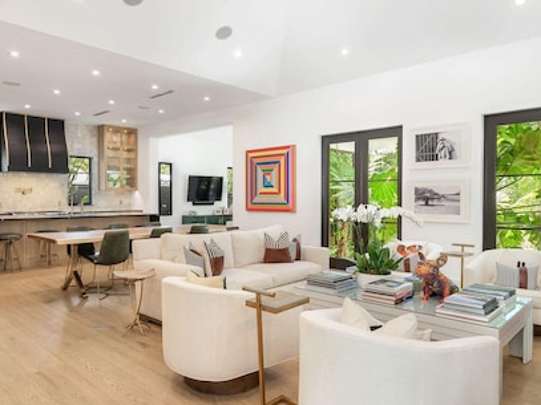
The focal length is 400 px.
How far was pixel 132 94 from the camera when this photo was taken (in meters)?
7.19

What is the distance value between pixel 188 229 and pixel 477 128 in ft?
18.3

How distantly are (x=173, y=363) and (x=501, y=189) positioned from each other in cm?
481

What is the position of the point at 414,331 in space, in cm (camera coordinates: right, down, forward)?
(65, 59, 192)

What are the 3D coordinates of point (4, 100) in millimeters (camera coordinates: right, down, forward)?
(-5152, -1982, 7384)

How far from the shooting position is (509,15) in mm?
4975

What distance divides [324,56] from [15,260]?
6406mm

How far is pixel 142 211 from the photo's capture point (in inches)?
421

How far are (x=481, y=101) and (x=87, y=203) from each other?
8887mm

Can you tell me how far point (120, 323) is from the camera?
4127 millimetres

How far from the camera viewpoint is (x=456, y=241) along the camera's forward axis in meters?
5.75

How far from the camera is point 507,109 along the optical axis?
17.5ft

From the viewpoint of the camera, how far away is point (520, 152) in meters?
5.42

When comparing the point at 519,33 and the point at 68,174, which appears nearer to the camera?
the point at 519,33

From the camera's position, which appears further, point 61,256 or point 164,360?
point 61,256

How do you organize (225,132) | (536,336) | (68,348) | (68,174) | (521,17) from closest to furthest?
(68,348) → (536,336) → (521,17) → (68,174) → (225,132)

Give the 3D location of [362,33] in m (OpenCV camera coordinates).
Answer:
(1.26, -2.35, 5.74)

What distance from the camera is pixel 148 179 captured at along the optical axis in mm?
10716

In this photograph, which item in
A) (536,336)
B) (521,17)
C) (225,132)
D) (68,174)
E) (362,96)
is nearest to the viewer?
(536,336)

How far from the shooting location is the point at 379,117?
6.44 meters

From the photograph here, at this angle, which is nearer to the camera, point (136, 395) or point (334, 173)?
point (136, 395)

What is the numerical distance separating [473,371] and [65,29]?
4.99 meters

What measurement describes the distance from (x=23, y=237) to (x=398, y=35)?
6946 millimetres
